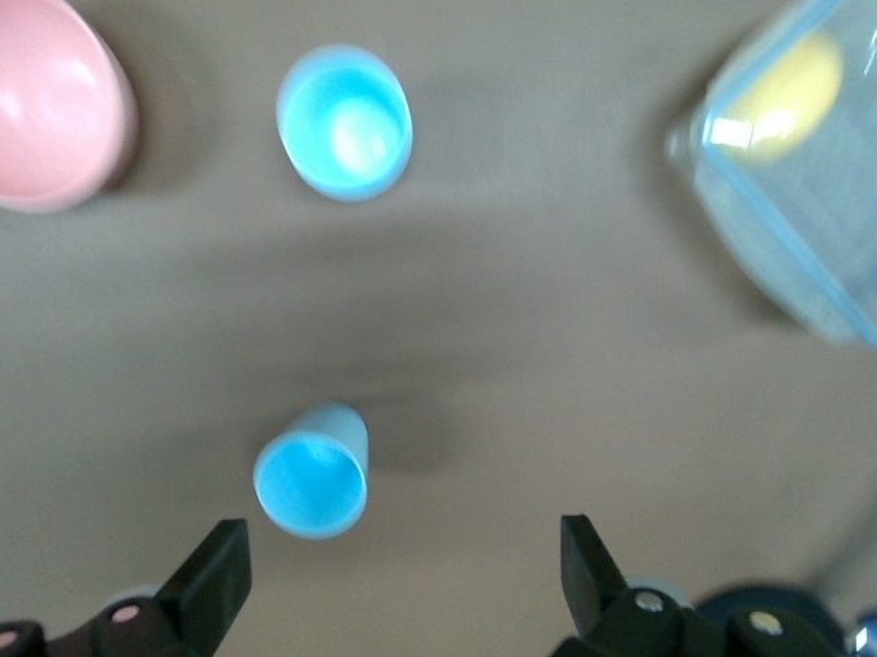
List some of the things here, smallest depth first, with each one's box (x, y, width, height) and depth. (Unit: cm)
- yellow object: [711, 33, 132, 130], 31.1 cm
- clear plastic container: [667, 0, 210, 346], 32.1 cm
- pink bowl: [0, 0, 137, 212], 37.2 cm
- blue cup: [277, 45, 135, 156], 37.5 cm
- blue cup: [254, 402, 115, 137], 42.4 cm

